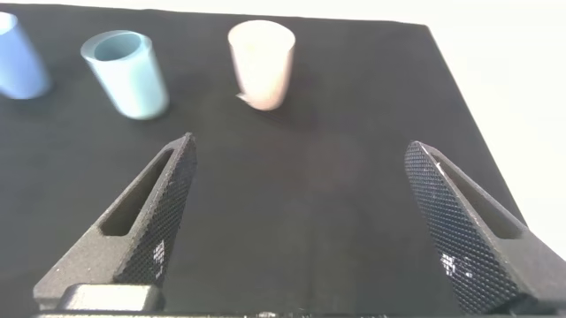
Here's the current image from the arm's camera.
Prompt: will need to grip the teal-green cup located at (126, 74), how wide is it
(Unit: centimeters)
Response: 7.8

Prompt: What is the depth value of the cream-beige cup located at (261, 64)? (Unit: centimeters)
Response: 36.2

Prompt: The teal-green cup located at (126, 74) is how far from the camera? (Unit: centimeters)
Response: 35.0

